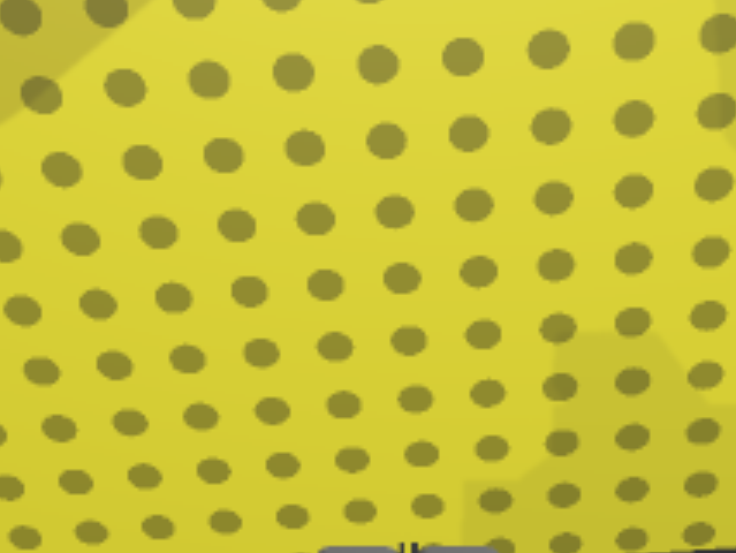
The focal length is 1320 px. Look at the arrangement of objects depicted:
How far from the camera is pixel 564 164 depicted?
0.807ft

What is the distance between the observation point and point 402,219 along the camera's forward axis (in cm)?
25.3

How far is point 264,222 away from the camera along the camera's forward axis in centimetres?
25.4

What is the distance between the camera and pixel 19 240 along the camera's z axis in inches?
10.09
